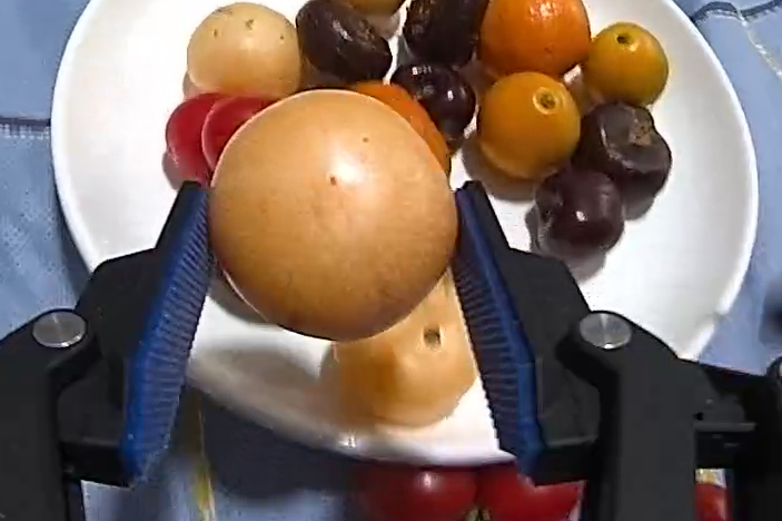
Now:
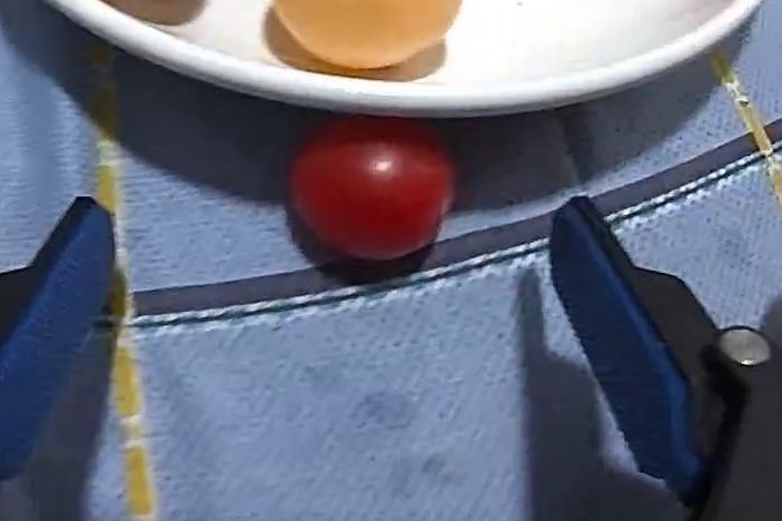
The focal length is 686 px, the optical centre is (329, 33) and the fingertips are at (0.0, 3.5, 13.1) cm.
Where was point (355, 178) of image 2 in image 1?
[403, 492]
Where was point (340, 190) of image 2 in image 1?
[392, 499]
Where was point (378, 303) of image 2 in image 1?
out of view
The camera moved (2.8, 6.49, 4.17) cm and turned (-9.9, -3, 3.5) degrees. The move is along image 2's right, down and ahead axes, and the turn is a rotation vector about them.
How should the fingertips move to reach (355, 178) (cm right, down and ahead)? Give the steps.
In image 1: (403, 492)
Lens distortion: too large to triangulate
Depth by eye ≈ 12.3 cm
Right of the camera = (x - centre x) * depth / focal length = (355 - 329) * 12.3 / 686 = 0.5 cm
Down from the camera = (y - centre y) * depth / focal length = (178 - 33) * 12.3 / 686 = 2.6 cm
From the fingertips = (right, down, depth) - fingertips = (0.5, 2.6, 12.3) - (0.0, 3.5, 13.1) = (0.5, -0.9, -0.8) cm
Would the fingertips close on that exact spot? maybe
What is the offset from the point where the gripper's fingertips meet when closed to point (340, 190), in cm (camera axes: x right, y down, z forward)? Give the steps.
In image 1: (392, 499)
Lens distortion: too large to triangulate
Depth by eye ≈ 12.4 cm
Right of the camera = (x - centre x) * depth / focal length = (340 - 329) * 12.4 / 686 = 0.2 cm
Down from the camera = (y - centre y) * depth / focal length = (190 - 33) * 12.4 / 686 = 2.8 cm
From the fingertips = (right, down, depth) - fingertips = (0.2, 2.8, 12.4) - (0.0, 3.5, 13.1) = (0.2, -0.7, -0.7) cm
Would the fingertips close on that exact spot? yes
